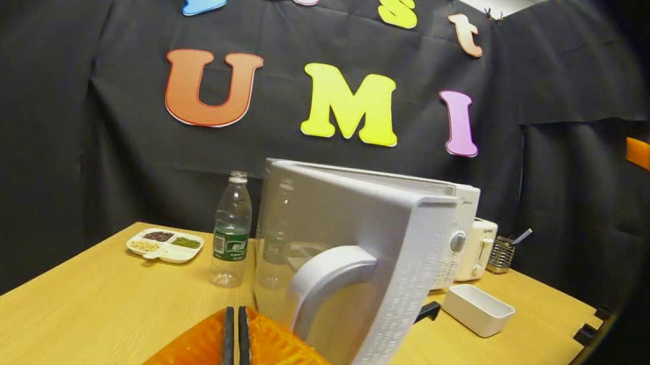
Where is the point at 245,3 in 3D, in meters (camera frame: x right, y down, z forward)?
(-0.225, -0.730, 0.784)

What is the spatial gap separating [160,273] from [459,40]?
1421 mm

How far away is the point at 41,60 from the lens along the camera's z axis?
0.352 m

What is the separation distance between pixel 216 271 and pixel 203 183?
41.4cm

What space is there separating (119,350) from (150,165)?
644mm

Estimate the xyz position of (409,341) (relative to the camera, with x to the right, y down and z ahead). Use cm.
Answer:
(13.5, 24.2, 32.3)

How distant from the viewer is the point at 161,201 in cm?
71.2

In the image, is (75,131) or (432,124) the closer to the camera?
(75,131)

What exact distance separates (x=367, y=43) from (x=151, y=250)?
1.005 metres

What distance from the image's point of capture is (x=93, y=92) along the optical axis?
58.9cm

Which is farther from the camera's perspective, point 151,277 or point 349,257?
point 151,277

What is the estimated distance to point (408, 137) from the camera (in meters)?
0.946

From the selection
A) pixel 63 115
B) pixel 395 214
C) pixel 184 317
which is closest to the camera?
pixel 395 214

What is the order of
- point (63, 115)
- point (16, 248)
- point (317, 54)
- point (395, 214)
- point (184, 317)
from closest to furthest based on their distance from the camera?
point (395, 214)
point (184, 317)
point (16, 248)
point (63, 115)
point (317, 54)

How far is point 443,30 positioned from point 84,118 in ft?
4.605

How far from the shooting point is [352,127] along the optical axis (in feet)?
2.946

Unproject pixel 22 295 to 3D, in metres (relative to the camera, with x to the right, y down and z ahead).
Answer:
(-0.372, 0.174, 0.171)

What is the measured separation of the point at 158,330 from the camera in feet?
0.807

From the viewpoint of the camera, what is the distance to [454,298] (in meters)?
0.420

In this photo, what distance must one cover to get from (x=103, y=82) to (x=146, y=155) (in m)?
0.310

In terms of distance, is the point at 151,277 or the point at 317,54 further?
the point at 317,54

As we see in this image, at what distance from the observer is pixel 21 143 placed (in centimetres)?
34.8

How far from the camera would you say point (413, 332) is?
348 millimetres
